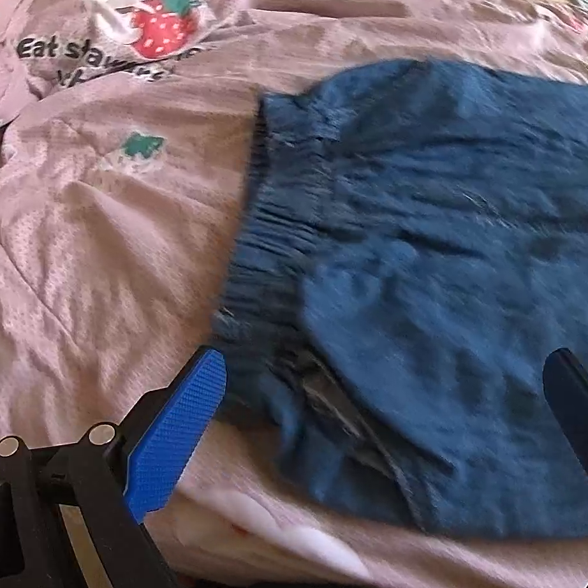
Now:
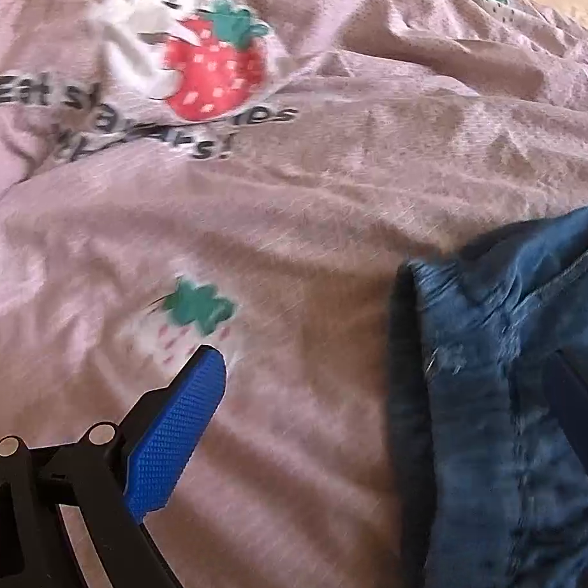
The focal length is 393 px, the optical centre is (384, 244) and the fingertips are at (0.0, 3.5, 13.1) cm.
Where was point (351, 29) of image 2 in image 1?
out of view
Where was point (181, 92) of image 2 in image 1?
[142, 39]
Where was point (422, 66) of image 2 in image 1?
[311, 14]
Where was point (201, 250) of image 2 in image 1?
[148, 120]
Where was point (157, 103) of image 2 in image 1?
[127, 46]
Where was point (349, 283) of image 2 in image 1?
[235, 121]
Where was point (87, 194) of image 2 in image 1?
[79, 103]
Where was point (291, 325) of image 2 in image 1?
[196, 147]
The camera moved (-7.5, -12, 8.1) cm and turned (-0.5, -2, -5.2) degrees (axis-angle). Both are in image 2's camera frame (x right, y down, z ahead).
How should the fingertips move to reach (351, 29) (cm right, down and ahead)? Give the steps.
Match in image 1: out of view, so can't triangulate
Depth by eye ~ 28.3 cm
Right of the camera ~ -2.7 cm
Down from the camera ~ -17.4 cm
From the fingertips = (right, down, depth) - fingertips = (-2.7, -17.4, 28.3) - (0.0, 3.5, 13.1) = (-2.7, -20.9, 15.2) cm
Is that point where the fingertips would close? no
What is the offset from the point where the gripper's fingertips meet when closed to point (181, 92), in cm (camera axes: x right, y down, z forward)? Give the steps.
Match in image 1: (142, 39)
Lens distortion: too large to triangulate
Depth by eye ~ 20.4 cm
Right of the camera ~ -12.4 cm
Down from the camera ~ -9.3 cm
From the fingertips = (right, down, depth) - fingertips = (-12.4, -9.3, 20.4) - (0.0, 3.5, 13.1) = (-12.4, -12.8, 7.3) cm
Is that point where the fingertips would close? no
